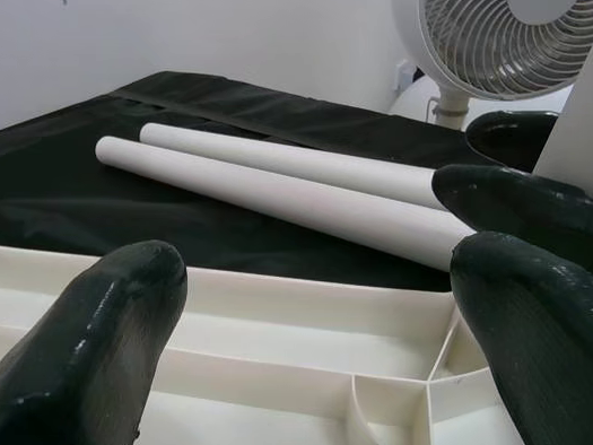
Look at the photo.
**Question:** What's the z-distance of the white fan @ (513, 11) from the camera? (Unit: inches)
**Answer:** 19.8 inches

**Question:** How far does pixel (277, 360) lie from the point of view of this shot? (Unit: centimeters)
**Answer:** 22.0 centimeters

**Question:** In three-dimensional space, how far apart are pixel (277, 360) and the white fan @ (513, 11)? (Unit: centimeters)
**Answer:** 48.1 centimeters

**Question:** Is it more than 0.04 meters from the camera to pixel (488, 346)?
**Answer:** yes

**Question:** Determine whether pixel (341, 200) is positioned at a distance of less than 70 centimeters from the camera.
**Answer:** yes

